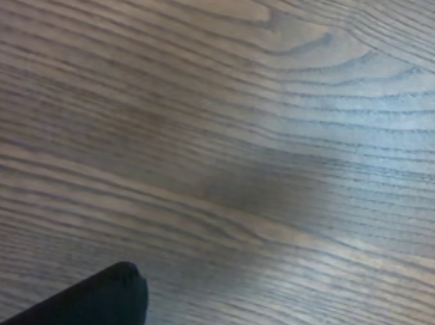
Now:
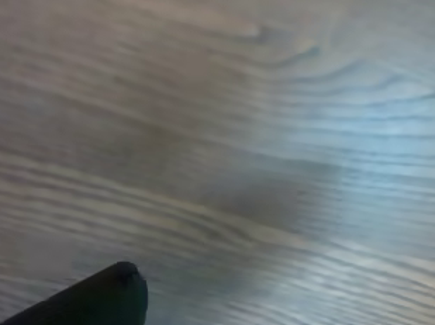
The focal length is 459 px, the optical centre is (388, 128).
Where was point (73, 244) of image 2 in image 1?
[69, 238]
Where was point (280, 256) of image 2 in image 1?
[285, 255]
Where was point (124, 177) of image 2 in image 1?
[122, 169]
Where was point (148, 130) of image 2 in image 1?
[148, 119]
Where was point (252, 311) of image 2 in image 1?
[255, 311]
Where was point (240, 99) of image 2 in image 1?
[246, 88]
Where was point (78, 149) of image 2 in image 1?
[73, 138]
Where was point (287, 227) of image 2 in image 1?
[294, 224]
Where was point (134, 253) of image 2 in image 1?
[131, 249]
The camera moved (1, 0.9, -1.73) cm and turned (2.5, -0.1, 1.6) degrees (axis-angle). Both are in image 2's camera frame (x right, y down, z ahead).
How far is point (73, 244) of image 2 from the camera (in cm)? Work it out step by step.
Match in image 1: (69, 238)
Lens distortion: too large to triangulate
Estimated depth ≈ 26.7 cm
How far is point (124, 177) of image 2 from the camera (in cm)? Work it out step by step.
Match in image 1: (122, 169)
Lens distortion: small
Without the rotation = (122, 169) rotated by (-2.5, 0.1, -1.6) degrees = (123, 197)
Shift in y = 197 - 177 = 20 px
Pixels from centre = 197 - 128 = 69 px
Depth = (focal length * move down - pixels from centre * move ahead) / shift = (459 * 0.9 - 69 * (-1.73)) / 20 = (413.1 - (-119.37)) / 20 = 532.47 / 20 = 26.6 cm
